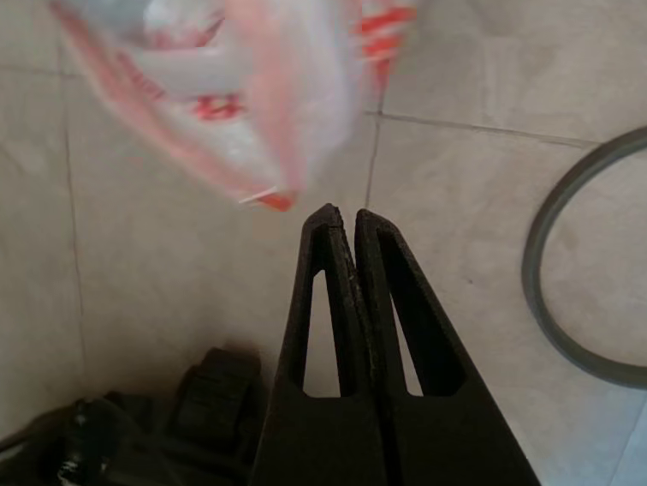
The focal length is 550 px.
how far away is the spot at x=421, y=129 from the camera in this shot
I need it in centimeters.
48.1cm

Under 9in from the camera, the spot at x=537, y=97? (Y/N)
N

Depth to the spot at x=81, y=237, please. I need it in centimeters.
58.4cm

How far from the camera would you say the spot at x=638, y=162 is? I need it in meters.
0.467m

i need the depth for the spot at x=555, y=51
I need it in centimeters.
44.3cm

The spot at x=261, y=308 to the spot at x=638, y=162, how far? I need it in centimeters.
37.3cm

